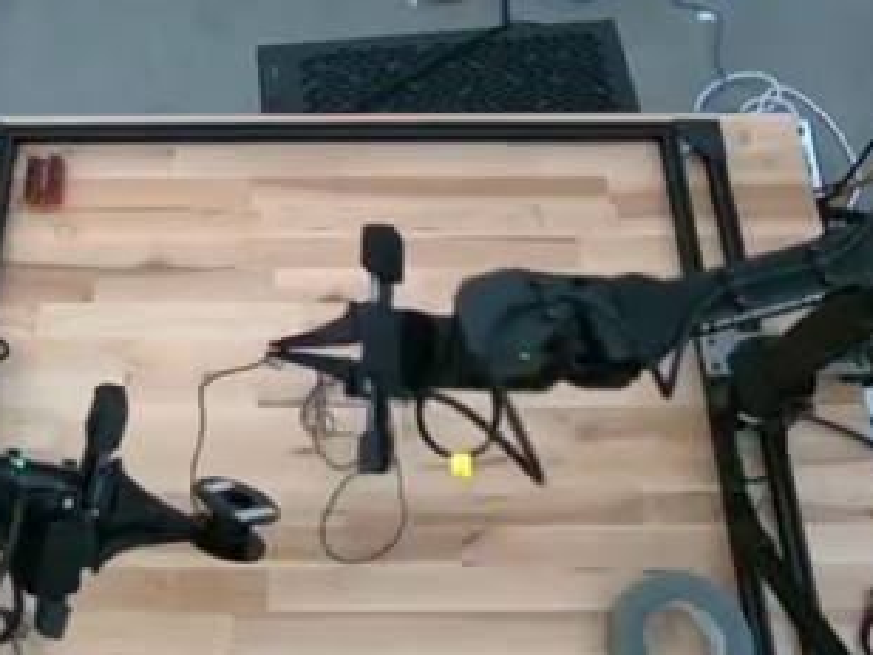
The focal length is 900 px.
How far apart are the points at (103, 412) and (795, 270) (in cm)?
49.0
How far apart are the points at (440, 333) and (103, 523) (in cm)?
28.3
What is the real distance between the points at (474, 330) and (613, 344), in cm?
12.1
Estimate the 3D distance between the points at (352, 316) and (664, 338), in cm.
22.2
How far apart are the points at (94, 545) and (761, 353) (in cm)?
65.3
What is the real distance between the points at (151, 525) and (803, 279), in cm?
49.5
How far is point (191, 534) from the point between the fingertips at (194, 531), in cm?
0.6
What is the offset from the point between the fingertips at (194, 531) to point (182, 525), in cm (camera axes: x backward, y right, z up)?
1.1, -0.7, 0.8
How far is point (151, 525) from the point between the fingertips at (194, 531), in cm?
3.7
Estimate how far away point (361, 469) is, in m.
0.646
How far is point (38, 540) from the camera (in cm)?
57.3
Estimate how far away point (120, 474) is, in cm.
64.8
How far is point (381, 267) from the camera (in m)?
0.671
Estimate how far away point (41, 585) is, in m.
0.570
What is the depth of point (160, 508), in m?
0.668
